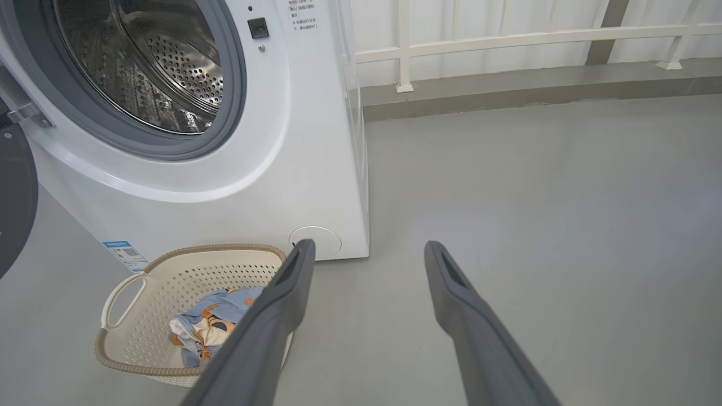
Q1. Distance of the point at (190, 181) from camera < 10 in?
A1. No

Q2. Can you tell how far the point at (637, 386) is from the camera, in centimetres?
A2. About 37.1 cm from the camera.

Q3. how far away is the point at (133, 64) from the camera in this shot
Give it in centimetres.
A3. It's roughly 56.2 cm from the lens.

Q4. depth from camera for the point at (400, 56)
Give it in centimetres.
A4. Maybe 103.6 cm.

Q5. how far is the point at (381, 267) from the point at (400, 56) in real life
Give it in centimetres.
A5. It comes to 82.5 cm.

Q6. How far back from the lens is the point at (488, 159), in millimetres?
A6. 839 mm.

